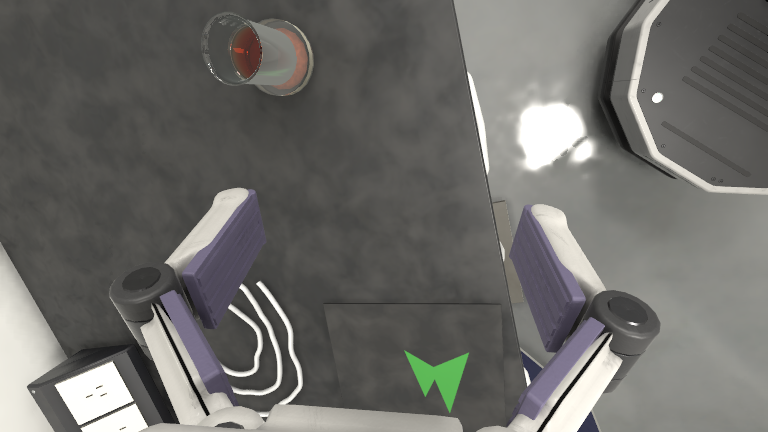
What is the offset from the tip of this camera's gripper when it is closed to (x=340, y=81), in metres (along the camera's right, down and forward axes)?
(-0.046, -0.142, 0.234)

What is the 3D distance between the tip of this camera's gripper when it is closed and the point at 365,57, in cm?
27.4

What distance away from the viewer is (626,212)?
108.5cm

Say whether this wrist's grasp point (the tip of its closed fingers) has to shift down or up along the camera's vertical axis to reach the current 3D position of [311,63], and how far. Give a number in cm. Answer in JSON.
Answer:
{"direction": "up", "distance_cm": 15.8}

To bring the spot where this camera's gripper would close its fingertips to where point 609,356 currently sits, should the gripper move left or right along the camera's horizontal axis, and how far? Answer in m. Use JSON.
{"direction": "right", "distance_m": 0.053}

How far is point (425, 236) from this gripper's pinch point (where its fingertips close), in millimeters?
272

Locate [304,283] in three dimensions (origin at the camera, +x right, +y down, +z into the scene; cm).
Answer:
(-10.2, 8.7, 46.0)

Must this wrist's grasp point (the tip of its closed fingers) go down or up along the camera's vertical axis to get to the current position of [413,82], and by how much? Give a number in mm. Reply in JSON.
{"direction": "up", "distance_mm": 135}

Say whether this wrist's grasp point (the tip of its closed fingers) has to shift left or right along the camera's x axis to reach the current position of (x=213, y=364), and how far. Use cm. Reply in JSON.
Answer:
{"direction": "left", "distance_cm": 3.7}

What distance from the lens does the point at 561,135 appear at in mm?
1058

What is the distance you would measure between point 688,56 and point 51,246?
1.20 meters

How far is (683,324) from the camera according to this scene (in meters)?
1.15

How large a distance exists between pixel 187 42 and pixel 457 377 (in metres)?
0.50

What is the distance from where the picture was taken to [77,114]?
455 mm

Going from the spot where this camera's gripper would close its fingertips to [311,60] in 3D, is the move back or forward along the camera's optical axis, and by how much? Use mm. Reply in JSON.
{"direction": "forward", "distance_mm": 227}

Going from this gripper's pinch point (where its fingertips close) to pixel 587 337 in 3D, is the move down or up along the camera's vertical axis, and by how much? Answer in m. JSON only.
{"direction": "down", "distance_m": 0.026}

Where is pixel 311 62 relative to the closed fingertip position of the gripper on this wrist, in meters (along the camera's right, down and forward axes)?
(-0.075, -0.159, 0.227)

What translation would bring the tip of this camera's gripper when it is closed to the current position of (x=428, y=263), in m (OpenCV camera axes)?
(0.050, 0.053, 0.277)
